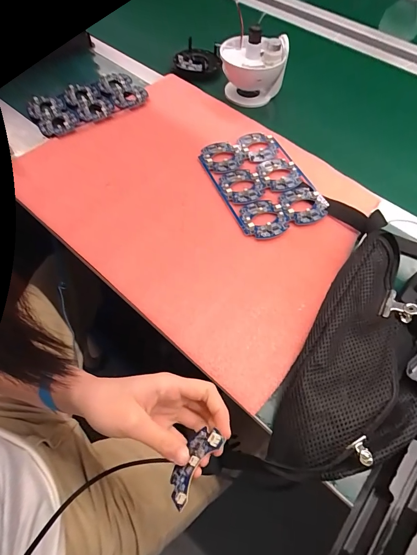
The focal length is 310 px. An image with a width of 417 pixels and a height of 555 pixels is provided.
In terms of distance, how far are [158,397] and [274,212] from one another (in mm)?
302

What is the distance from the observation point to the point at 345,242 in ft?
1.441

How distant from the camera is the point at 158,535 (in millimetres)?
435

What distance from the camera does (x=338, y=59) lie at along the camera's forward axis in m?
0.738

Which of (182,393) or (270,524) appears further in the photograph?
(270,524)

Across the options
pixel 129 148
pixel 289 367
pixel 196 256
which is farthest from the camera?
pixel 129 148

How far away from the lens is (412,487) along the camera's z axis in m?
0.281

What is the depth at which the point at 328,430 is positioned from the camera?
291mm

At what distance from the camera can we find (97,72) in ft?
2.089

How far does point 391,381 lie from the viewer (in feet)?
0.992

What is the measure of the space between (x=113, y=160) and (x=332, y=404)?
0.472m

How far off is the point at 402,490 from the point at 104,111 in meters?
0.665

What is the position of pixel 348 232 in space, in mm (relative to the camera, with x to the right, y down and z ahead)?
(203, -66, 447)

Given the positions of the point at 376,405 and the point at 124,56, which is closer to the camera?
the point at 376,405

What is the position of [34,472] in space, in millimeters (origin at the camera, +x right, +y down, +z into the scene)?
(-218, 245, 388)

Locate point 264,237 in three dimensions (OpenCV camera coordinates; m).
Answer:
(0.079, -0.057, 0.432)

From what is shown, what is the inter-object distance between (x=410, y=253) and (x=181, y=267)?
12.75 inches

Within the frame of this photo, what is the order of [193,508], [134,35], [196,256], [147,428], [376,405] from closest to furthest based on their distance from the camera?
[147,428] → [376,405] → [196,256] → [193,508] → [134,35]

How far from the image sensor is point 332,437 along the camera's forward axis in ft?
0.947

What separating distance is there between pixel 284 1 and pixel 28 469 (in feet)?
3.774

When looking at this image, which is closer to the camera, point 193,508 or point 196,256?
point 196,256

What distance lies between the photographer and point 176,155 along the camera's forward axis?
1.704ft

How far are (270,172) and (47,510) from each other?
54.2cm
